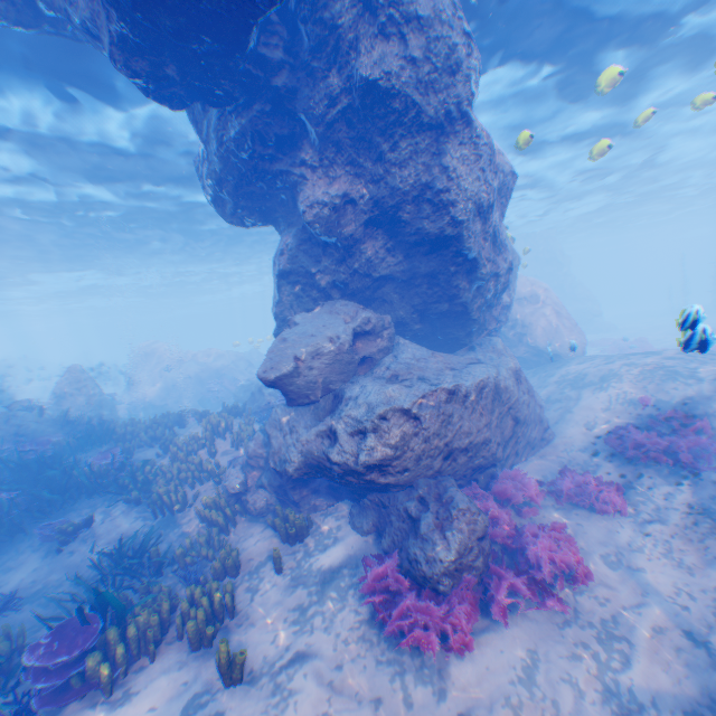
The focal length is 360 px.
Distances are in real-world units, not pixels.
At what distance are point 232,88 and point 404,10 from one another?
3644 millimetres

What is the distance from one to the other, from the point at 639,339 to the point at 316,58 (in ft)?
97.2

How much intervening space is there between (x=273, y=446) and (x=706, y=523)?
9.48 m

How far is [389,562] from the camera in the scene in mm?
6488

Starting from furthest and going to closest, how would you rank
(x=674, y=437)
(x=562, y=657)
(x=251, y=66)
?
1. (x=674, y=437)
2. (x=251, y=66)
3. (x=562, y=657)

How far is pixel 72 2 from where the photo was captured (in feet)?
20.6

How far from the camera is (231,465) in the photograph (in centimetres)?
984

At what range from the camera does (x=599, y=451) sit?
34.1 ft

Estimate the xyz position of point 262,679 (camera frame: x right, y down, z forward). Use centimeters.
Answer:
(-140, 471, 525)

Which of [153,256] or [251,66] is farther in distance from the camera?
[153,256]

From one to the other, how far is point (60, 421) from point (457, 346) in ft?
52.1

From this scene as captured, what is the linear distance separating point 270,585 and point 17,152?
1728 cm

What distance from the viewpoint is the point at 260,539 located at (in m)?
8.56

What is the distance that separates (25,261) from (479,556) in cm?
3543

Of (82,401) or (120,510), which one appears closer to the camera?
(120,510)

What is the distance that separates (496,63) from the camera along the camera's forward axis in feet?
39.3

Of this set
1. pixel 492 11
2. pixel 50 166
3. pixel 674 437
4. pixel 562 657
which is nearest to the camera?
pixel 562 657

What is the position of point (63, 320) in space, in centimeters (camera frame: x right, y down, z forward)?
(-5584, -710, 6781)

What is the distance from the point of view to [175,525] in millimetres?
9430

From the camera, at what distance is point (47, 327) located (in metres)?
75.9

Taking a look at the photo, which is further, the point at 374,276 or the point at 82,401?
the point at 82,401

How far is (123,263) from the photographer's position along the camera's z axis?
3147 centimetres

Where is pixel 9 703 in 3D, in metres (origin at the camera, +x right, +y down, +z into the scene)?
(-4.93, 4.88, 5.06)
